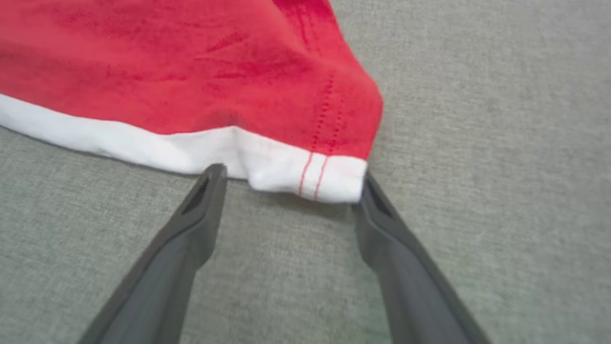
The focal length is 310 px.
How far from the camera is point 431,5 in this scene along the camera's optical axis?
173 mm

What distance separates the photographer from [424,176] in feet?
0.367

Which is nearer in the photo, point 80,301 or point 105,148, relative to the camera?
point 80,301

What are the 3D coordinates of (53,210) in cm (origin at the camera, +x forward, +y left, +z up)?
(10.8, 9.3, -1.4)

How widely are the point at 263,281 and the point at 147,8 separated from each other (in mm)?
135

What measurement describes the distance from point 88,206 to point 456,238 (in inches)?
5.03

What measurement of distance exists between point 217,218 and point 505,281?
0.087 meters

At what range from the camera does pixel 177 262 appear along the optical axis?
2.78 inches

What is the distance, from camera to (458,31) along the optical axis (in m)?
0.158

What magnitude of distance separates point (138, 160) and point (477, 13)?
0.188m

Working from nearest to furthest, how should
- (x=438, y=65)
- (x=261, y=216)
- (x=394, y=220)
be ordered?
1. (x=394, y=220)
2. (x=261, y=216)
3. (x=438, y=65)

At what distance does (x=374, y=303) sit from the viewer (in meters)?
0.091

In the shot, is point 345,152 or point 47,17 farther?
point 47,17

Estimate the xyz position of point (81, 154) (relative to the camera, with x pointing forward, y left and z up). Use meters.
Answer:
(0.123, 0.094, 0.007)

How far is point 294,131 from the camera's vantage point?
0.105 meters

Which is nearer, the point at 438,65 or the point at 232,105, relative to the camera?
the point at 232,105

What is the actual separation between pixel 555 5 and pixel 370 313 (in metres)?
0.203

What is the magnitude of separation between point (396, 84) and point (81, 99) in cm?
14.1

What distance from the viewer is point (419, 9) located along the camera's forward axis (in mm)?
171

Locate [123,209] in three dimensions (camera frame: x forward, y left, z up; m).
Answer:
(0.108, 0.065, -0.013)

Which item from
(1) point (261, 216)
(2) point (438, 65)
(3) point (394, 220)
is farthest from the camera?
(2) point (438, 65)

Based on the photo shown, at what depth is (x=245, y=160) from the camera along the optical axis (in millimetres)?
108

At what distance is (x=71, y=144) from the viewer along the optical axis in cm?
12.5
